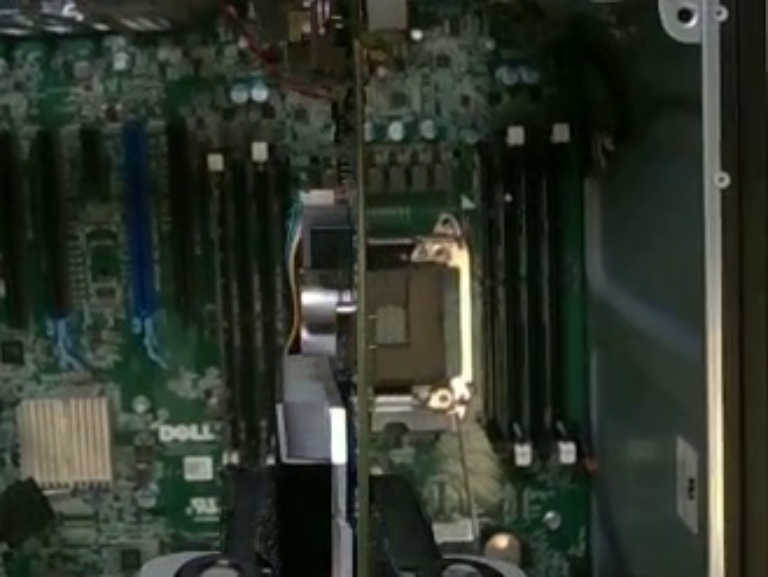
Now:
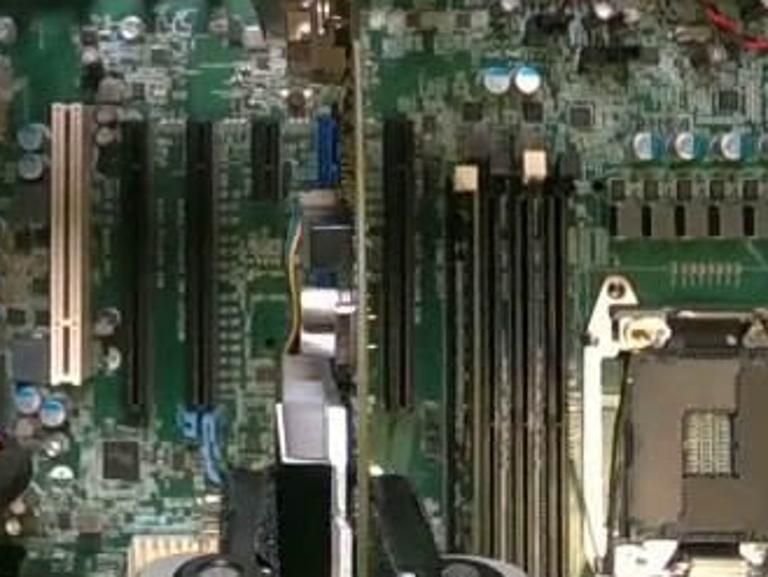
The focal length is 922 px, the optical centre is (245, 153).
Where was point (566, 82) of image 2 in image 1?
[290, 91]
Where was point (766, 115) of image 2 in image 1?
[425, 107]
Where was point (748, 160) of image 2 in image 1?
[412, 138]
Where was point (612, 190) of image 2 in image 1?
[323, 162]
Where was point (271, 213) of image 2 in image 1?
[100, 188]
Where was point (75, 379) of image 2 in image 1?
out of view
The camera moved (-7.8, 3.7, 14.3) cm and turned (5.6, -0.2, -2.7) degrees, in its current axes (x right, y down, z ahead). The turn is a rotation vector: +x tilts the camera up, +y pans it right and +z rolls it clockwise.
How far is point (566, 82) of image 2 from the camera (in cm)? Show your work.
Match in image 1: (290, 91)
Lens distortion: small
With the camera's turn undone = (290, 91) rotated by (-5.6, 0.2, 2.7) degrees = (294, 183)
Parallax in x = 294 − 566 = -272 px
Pixels from centre = 294 − 245 = 49 px
Depth = (focal length × move right − pixels from centre × move ahead) / parallax = (922 × (-7.8) − 49 × 14.3) / (-272) = (-7191.6 − 700.7) / (-272) = -7892.3 / (-272) = 29.0 cm
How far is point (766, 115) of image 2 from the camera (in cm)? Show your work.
Match in image 1: (425, 107)
Lens distortion: small
With the camera's turn undone = (425, 107) rotated by (-5.6, 0.2, 2.7) degrees = (428, 206)
Parallax in x = 428 − 766 = -338 px
Pixels from centre = 428 − 245 = 183 px
Depth = (focal length × move right − pixels from centre × move ahead) / parallax = (922 × (-7.8) − 183 × 14.3) / (-338) = (-7191.6 − 2616.9) / (-338) = -9808.5 / (-338) = 29.0 cm
